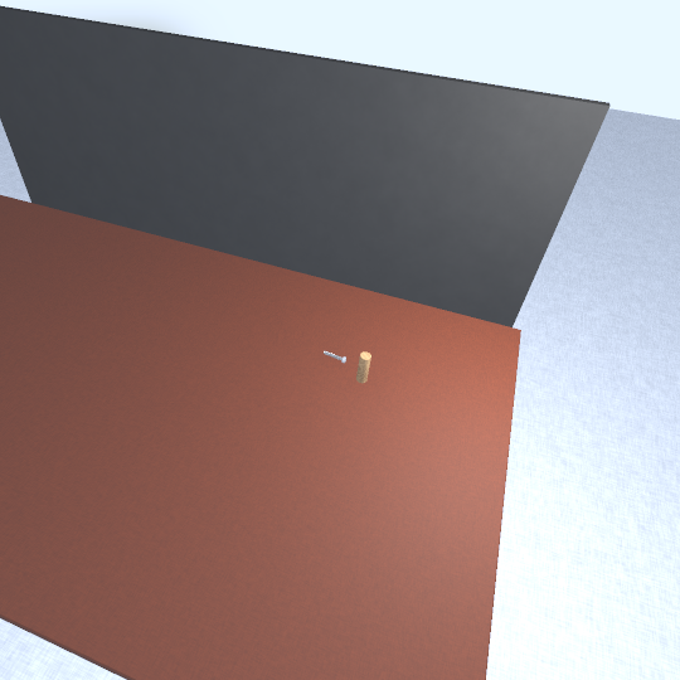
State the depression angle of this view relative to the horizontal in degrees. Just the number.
44
